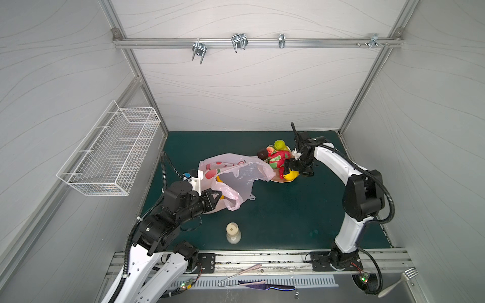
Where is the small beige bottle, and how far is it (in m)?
(234, 235), 0.737 m
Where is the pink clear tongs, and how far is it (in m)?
(249, 268), 0.733 m
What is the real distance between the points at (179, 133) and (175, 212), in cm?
87.8
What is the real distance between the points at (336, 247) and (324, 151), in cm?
35.6
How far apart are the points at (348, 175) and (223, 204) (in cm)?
44.9
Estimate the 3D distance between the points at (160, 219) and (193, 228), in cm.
12.1
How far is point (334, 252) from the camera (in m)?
0.67
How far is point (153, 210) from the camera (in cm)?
49.3
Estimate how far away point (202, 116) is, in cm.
117.3
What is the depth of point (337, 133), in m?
1.26
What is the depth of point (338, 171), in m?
0.58
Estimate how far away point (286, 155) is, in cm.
98.9
